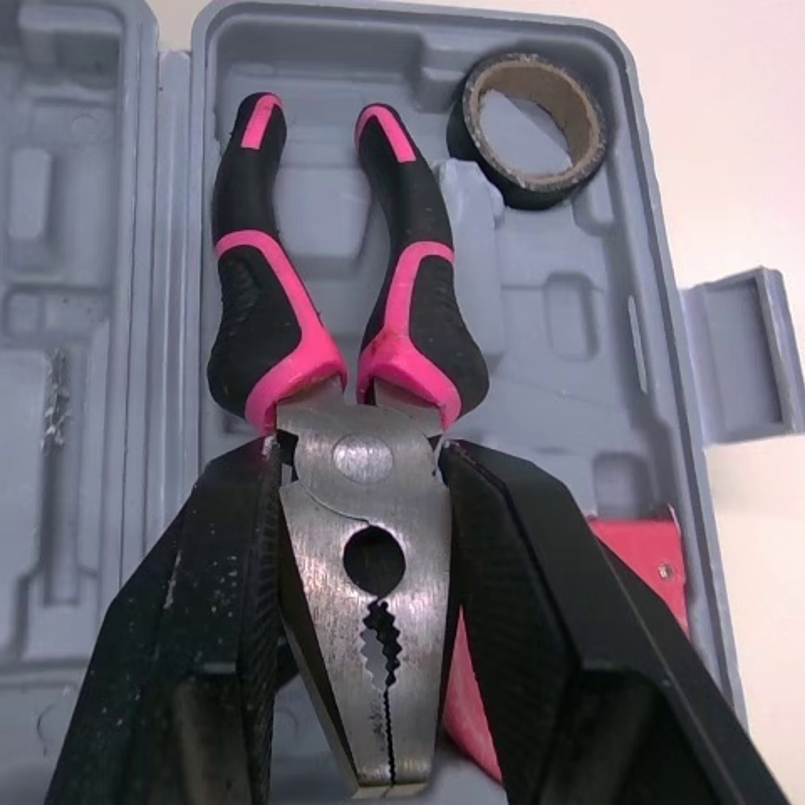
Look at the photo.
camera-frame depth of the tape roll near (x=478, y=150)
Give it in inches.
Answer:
6.6 inches
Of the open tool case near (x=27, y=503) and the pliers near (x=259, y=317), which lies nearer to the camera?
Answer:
the pliers
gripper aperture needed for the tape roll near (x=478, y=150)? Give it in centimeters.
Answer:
4.2 centimeters
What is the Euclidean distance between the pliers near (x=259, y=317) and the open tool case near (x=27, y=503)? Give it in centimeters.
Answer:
6.4 centimeters
